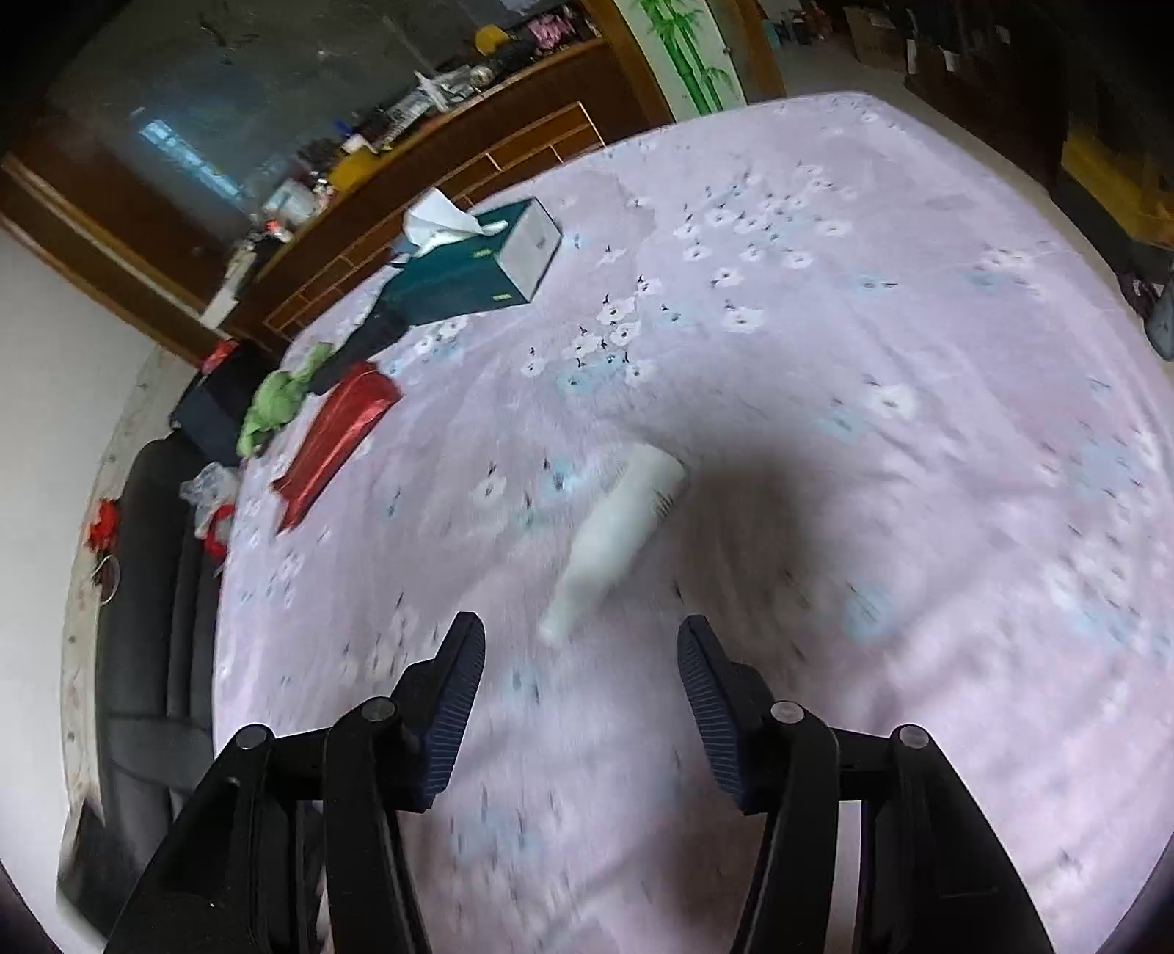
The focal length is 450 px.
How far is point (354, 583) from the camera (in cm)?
30.0
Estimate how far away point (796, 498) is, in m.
0.186
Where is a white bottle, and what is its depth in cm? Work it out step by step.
Location: (617, 536)
Endpoints: (551, 644), (665, 451)
Apparent span = √((665 − 551)² + (644 − 451)²) = 224 px
Actual span ≈ 10.1 cm
Distance = focal length × actual span / apparent span = 450 × 10.1 / 224 = 20.3 cm
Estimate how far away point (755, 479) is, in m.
0.198
